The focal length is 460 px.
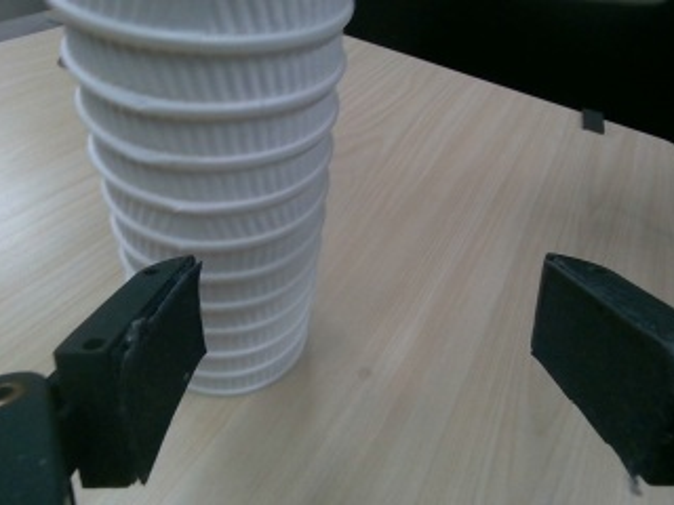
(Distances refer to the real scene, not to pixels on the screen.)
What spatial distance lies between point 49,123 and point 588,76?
2.108 ft

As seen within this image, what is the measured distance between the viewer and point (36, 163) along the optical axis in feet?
0.98

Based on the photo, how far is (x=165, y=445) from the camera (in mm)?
183

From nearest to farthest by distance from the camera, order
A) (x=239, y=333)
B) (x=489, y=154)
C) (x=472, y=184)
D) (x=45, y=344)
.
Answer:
(x=239, y=333) < (x=45, y=344) < (x=472, y=184) < (x=489, y=154)

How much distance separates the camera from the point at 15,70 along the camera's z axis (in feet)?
1.26

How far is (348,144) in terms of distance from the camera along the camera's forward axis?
0.36 m

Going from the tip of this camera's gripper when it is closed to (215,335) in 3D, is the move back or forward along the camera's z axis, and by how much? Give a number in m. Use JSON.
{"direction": "forward", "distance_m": 0.055}

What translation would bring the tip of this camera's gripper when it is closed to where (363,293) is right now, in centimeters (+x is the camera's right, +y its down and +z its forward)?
(0.8, 1.5, 14.1)

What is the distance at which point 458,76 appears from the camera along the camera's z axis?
1.620ft

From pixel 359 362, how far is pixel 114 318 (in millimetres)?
166

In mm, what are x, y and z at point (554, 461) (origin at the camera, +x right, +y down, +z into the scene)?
(95, 92, 201)

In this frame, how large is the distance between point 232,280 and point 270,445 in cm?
8.1

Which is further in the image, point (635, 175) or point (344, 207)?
point (635, 175)

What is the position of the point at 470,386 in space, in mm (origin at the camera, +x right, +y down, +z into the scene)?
(65, 65, 222)

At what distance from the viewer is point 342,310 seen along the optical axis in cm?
24.5

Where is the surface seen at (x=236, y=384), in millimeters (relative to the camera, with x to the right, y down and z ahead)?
(-43, 57, 196)

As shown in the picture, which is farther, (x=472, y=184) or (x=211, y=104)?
(x=472, y=184)

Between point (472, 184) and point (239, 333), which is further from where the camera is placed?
point (472, 184)

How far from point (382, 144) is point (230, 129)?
0.894 ft

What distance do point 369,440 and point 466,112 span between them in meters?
0.34

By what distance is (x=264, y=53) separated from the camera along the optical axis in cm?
10.4

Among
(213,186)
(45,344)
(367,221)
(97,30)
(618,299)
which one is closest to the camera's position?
(618,299)

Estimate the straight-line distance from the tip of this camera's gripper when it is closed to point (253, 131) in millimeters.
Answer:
47

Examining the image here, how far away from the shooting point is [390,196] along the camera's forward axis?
1.061 feet

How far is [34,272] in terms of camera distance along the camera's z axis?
23.4 centimetres

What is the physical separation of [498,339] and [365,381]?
0.08m

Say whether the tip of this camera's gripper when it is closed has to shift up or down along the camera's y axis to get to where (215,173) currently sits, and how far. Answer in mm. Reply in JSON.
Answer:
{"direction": "up", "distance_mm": 29}
